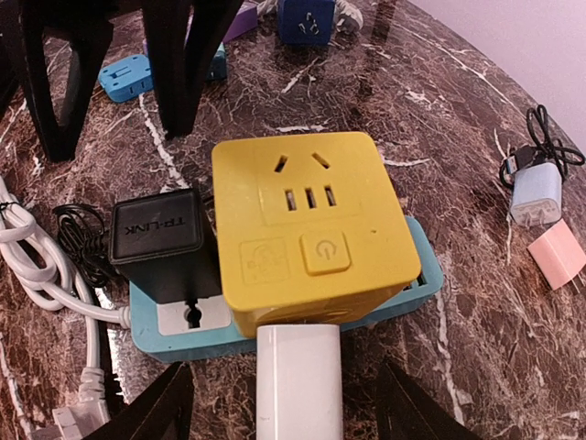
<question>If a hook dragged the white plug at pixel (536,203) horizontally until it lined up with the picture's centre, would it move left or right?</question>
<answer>left</answer>
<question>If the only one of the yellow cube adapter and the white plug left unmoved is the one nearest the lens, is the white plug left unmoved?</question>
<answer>no</answer>
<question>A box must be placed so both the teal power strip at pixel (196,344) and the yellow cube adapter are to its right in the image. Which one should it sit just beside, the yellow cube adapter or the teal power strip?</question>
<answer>the teal power strip</answer>
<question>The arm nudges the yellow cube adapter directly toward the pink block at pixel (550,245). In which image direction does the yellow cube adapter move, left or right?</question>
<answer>right</answer>
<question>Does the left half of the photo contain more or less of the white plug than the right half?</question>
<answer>less</answer>
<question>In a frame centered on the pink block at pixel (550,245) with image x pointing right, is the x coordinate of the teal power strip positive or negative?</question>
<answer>negative</answer>
